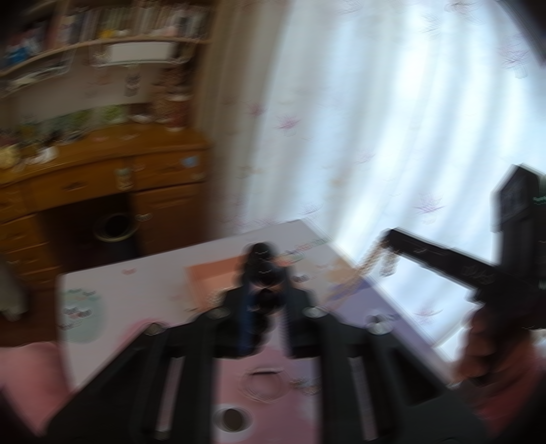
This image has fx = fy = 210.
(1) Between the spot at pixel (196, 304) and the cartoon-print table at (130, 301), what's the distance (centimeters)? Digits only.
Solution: 13.2
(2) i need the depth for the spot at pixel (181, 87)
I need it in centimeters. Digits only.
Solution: 94.4
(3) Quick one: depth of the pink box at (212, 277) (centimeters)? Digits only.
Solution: 39.4
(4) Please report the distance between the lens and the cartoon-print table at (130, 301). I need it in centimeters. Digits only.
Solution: 29.8
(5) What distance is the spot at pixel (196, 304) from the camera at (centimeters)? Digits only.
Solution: 31.0
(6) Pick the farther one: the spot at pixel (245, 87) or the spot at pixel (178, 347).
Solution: spot at pixel (245, 87)
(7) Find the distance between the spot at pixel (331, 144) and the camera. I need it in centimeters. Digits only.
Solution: 48.8
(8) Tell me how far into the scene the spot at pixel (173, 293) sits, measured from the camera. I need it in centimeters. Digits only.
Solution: 34.3
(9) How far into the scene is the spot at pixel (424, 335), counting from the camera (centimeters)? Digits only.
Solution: 34.7
